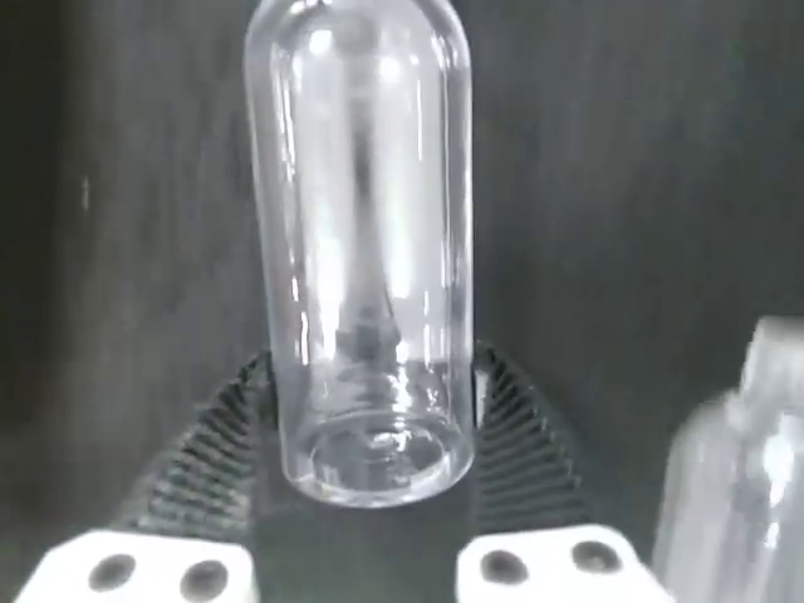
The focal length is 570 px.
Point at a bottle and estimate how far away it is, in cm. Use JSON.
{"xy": [358, 84], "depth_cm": 12.1}
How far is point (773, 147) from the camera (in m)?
0.118
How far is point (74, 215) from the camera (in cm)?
13.7
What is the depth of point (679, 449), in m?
0.136
